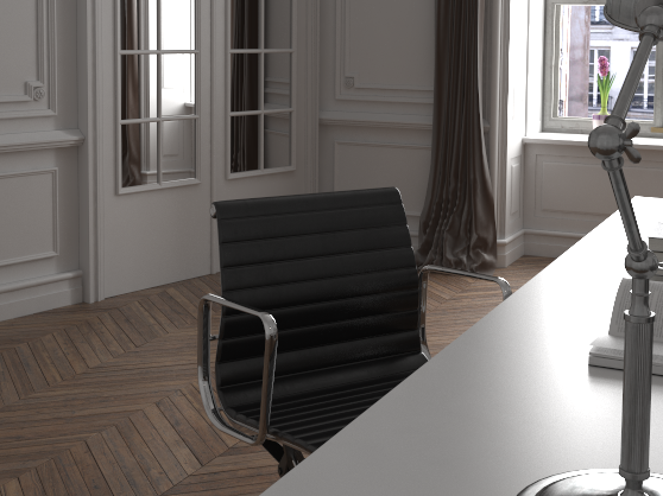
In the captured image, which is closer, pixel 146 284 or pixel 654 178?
pixel 146 284

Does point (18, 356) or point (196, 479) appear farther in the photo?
point (18, 356)

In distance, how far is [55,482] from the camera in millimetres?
3166

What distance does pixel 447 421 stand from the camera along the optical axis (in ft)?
4.98

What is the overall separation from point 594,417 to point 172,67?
4.06 metres

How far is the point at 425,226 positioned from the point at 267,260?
3.57 m

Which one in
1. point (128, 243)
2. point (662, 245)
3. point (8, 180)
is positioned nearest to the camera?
point (662, 245)

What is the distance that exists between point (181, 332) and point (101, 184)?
2.94ft

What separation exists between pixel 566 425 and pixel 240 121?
4.33 m

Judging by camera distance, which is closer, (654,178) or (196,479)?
(196,479)

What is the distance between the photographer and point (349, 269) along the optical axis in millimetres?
2421

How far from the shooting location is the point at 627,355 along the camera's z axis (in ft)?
3.69

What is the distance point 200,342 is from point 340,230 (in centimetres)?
40

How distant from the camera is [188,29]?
5.28m

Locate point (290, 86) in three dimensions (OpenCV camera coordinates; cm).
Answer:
(-23, -91, 588)

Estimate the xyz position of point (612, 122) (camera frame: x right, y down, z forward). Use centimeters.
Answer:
(26, -12, 97)

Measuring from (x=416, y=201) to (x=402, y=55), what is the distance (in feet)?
2.74

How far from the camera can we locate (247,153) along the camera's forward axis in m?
5.72

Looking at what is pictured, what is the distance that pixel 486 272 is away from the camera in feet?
18.3

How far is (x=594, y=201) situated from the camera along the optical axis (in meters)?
5.87

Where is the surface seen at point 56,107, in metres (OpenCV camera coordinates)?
(-1.25, -0.64, 4.84)

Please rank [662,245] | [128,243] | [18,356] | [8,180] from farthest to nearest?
1. [128,243]
2. [8,180]
3. [18,356]
4. [662,245]

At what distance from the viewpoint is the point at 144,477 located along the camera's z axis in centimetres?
319
